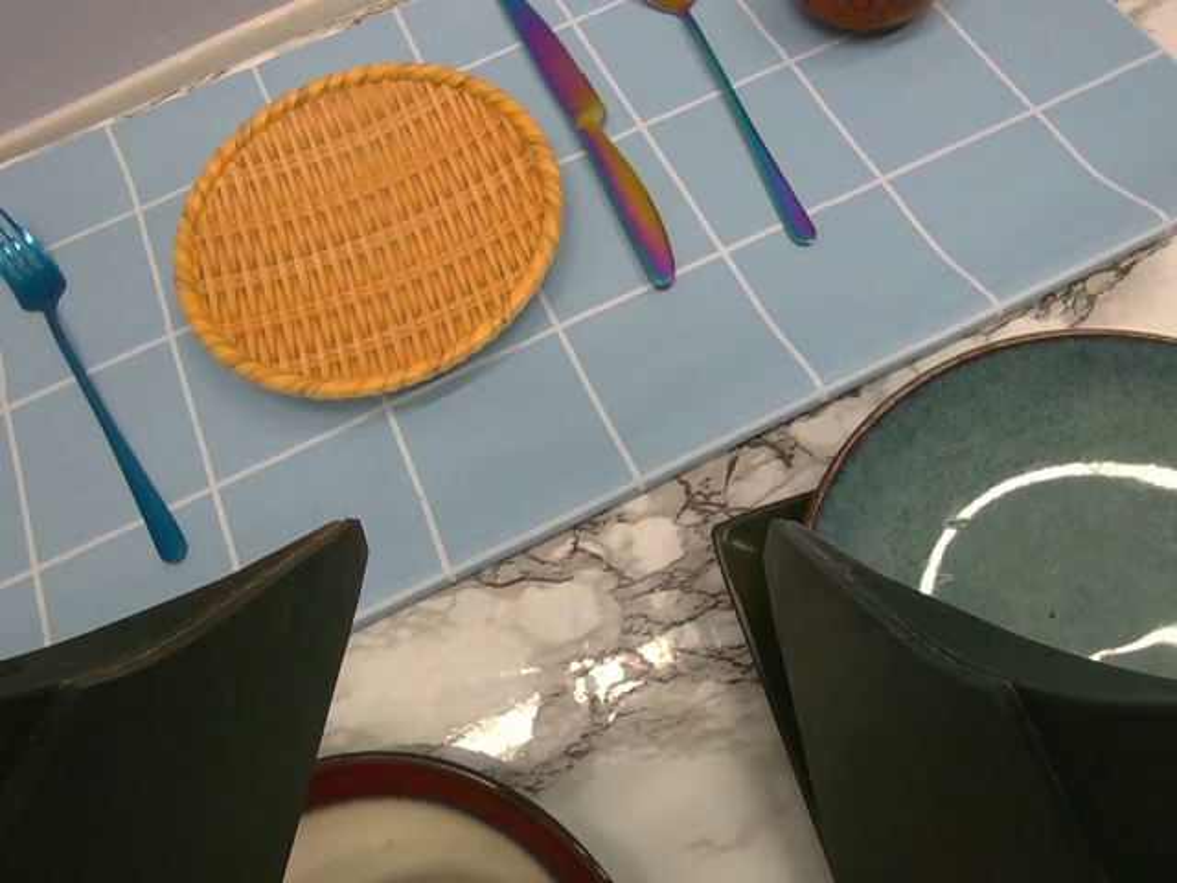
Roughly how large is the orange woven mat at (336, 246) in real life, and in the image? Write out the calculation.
Physical size ≈ 17.6 cm
Endpoints: (188, 321), (547, 141)
Size in pixels = √((547 - 188)² + (321 - 141)²) = 402 px
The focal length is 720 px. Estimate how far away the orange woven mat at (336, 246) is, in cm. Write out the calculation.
Distance = focal length × physical size / size in pixels = 720 × 17.6 / 402 = 31.5 cm
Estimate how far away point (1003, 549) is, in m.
0.247
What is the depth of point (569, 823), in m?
0.252
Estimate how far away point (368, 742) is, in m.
0.268
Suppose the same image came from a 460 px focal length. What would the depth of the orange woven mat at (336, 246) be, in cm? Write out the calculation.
Distance = focal length × physical size / size in pixels = 460 × 17.6 / 402 = 20.1 cm
